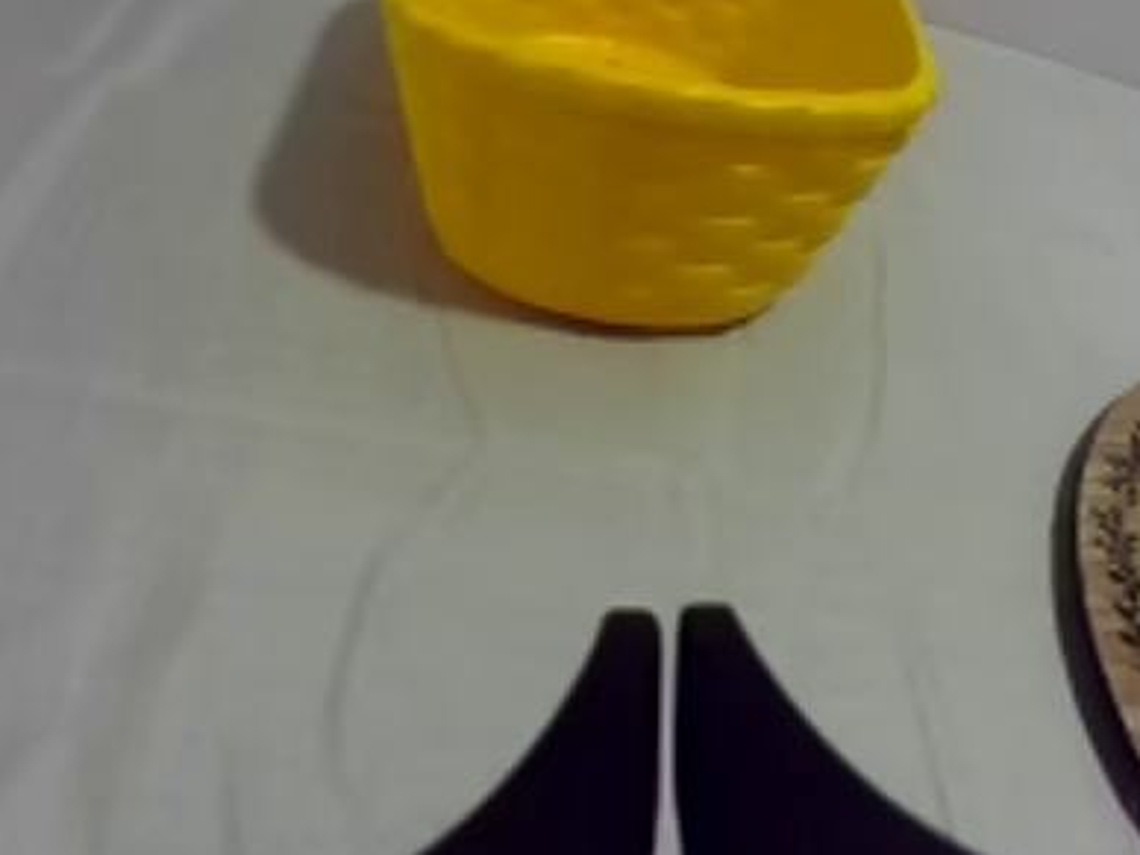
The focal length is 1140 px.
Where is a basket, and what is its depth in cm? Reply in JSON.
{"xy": [703, 139], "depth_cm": 34.2}
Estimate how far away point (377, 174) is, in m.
0.464
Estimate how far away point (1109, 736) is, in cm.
34.1
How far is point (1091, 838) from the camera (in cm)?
31.2
